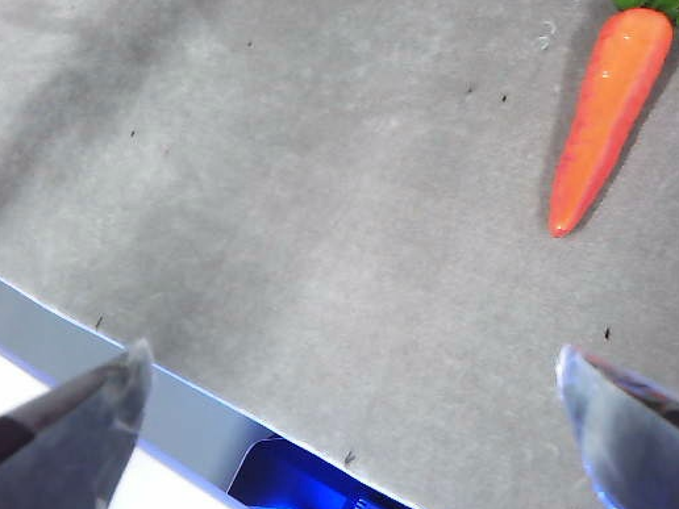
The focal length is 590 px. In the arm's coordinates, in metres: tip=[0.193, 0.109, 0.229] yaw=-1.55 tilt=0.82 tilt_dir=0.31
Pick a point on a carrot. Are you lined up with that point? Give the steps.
Carrot: pixel (634, 38)
Where the gripper would land if it went straight down: (473, 447)
Error right in the picture ≈ 0.110 m
Error up in the picture ≈ 0.212 m
Picture right, in the arm's axes = (cos(yaw), sin(yaw)) = (cos(-1.55), sin(-1.55)) = (0.021, -1.000)
Picture up, in the arm's axes = (-sin(yaw), cos(yaw)) = (1.000, 0.021)
Move = error right × picture right + error up × picture up = 0.110 × (0.021, -1.000) + 0.212 × (1.000, 0.021) = (0.214, -0.106) m
Target = tip + move = (0.193, 0.109) + (0.214, -0.106) = (0.407, 0.003) m
Length of the move = √(0.214² + (-0.106)²) = 0.239 m
Lined up (within 0.02 m)? 0.239 ≥ 0.02, so no
